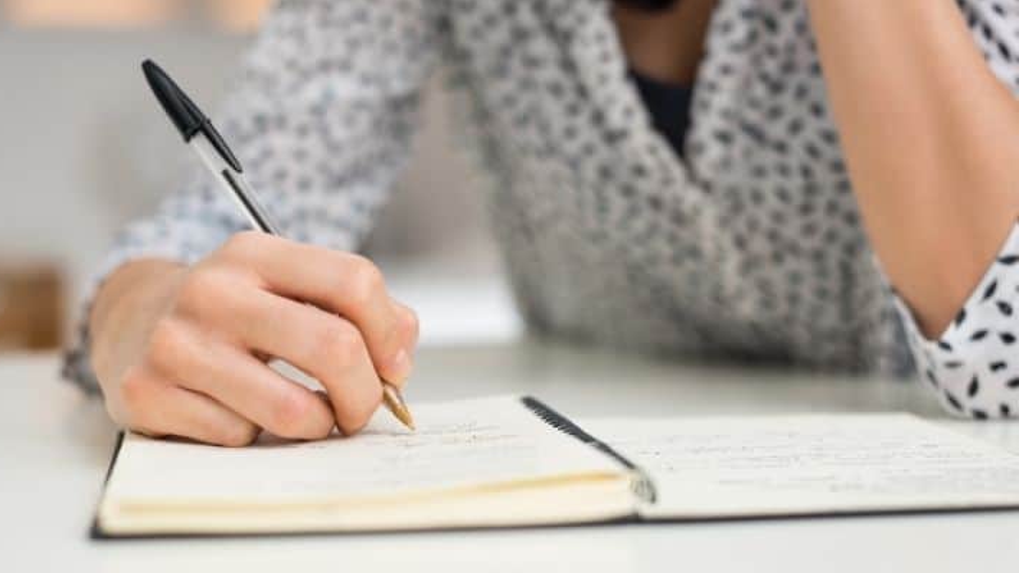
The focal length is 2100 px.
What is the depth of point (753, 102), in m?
0.800
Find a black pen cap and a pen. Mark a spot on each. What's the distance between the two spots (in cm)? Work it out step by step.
Black pen cap: pixel (185, 111), depth ≈ 61.8 cm
Pen: pixel (232, 180), depth ≈ 61.1 cm
Gap in the image plane ≈ 2.5 cm
Depth gap = 61.8 − 61.1 = 0.7 cm
Total distance = √(gap in the image plane² + depth gap²) = √(2.5² + 0.7²) = 2.6 cm
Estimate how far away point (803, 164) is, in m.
0.811
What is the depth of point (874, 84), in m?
0.687
